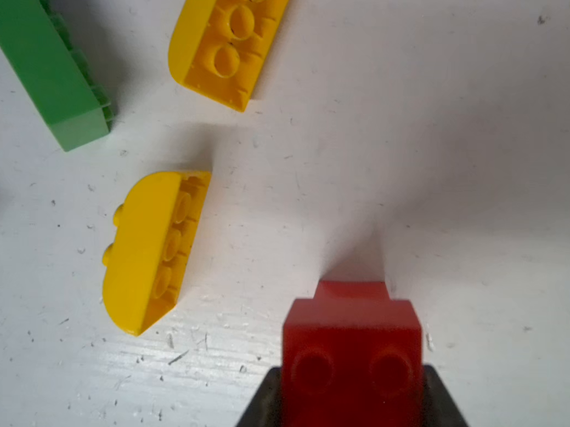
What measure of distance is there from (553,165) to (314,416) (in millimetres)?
152

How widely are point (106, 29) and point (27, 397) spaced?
0.171m

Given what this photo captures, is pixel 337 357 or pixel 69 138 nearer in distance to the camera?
pixel 337 357

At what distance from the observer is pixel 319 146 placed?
6.81 inches

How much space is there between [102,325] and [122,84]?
4.29 inches

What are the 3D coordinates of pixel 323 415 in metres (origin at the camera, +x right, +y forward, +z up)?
(0.009, 0.081, -0.039)

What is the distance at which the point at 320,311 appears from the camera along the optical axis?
3.46 inches

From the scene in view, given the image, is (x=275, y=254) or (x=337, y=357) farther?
(x=275, y=254)

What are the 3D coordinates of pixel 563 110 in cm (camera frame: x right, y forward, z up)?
(13.1, 15.0, 4.5)

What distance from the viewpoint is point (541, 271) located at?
161mm

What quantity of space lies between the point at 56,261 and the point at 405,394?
183 mm

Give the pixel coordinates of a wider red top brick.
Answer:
(351,398)

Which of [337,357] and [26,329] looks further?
[26,329]

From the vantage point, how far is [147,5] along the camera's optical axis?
0.589 ft

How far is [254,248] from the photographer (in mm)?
185

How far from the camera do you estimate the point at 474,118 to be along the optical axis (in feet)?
0.519

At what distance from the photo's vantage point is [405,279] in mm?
173

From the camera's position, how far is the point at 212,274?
0.190 metres
